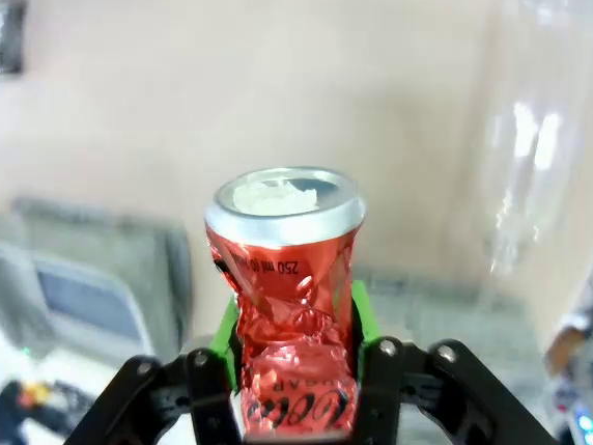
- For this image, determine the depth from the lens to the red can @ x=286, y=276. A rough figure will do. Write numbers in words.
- one hundred three millimetres
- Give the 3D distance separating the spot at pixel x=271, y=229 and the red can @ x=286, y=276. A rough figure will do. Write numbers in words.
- fourteen millimetres
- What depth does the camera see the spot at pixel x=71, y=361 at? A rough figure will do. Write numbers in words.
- four hundred thirty-nine millimetres
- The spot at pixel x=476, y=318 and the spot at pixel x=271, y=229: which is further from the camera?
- the spot at pixel x=476, y=318
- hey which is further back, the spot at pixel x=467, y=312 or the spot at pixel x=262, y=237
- the spot at pixel x=467, y=312
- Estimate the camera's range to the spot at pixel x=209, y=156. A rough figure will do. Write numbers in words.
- three hundred forty-five millimetres
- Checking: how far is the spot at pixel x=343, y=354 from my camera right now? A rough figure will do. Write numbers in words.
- one hundred thirteen millimetres
